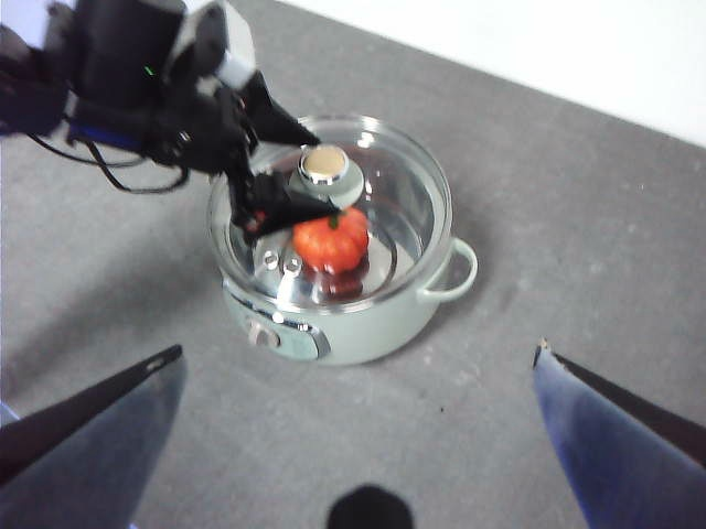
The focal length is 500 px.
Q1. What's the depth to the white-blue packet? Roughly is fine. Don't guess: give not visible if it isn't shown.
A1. not visible

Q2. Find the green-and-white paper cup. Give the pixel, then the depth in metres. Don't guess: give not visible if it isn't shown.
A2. not visible

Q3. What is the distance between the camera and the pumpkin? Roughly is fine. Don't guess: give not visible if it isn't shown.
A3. 0.51 metres

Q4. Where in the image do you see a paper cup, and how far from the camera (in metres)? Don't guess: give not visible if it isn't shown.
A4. not visible

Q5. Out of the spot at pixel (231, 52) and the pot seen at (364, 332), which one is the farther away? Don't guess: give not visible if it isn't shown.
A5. The pot seen at (364, 332)

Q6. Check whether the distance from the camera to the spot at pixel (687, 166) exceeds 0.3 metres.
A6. Yes

